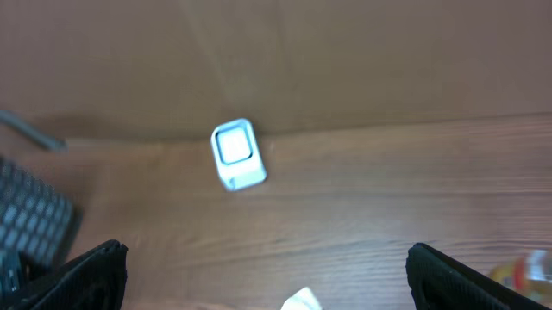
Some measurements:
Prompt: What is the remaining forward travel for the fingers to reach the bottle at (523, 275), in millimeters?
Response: 180 mm more.

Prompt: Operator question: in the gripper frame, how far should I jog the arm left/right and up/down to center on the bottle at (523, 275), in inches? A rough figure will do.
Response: Move 12 in to the right and 8 in down.

